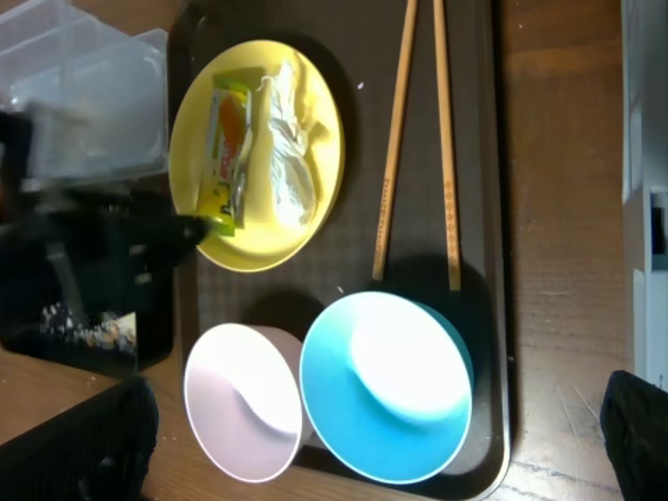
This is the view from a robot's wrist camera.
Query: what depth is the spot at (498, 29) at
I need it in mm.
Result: around 279 mm
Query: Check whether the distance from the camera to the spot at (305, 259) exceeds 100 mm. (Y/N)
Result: Y
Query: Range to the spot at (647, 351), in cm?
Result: around 15.8 cm
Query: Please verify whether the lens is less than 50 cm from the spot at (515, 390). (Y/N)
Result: Y
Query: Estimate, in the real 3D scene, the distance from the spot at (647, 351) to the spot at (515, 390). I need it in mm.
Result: around 132 mm
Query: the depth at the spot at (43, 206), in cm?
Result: around 28.9 cm
